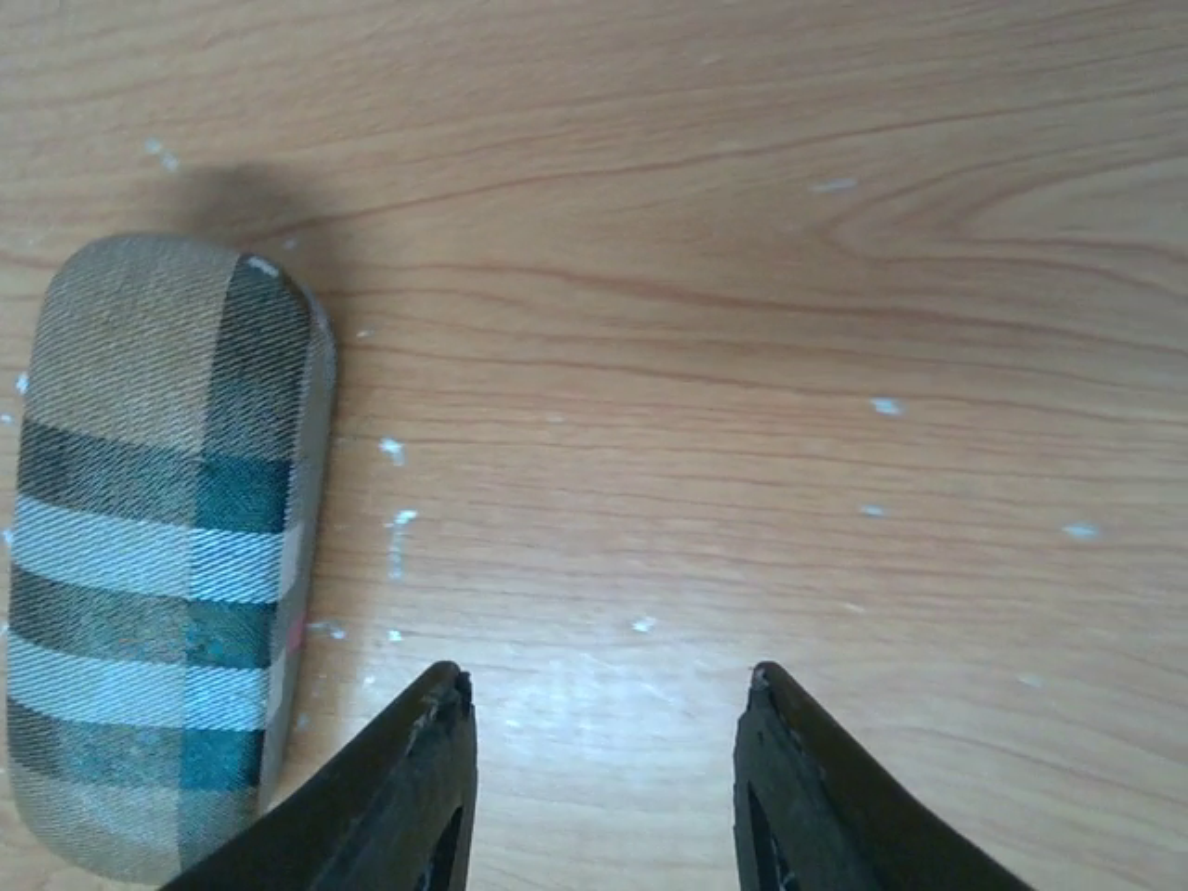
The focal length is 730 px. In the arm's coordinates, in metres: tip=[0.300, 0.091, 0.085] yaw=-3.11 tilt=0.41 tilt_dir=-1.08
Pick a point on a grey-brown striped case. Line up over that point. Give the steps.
Grey-brown striped case: pixel (179, 400)
Spot straight below the gripper: (667, 544)
Error right in the picture ≈ -0.096 m
Error up in the picture ≈ 0.035 m
Picture right, in the arm's axes = (cos(yaw), sin(yaw)) = (cos(-3.11), sin(-3.11)) = (-1.000, -0.032)
Picture up, in the arm's axes = (-sin(yaw), cos(yaw)) = (0.032, -1.000)
Move = error right × picture right + error up × picture up = -0.096 × (-1.000, -0.032) + 0.035 × (0.032, -1.000) = (0.097, -0.032) m
New position = tip + move = (0.300, 0.091) + (0.097, -0.032) = (0.397, 0.059) m
Length of the move = √(0.097² + (-0.032)²) = 0.102 m
Lined up already (within 0.02 m)? 0.102 ≥ 0.02, so no
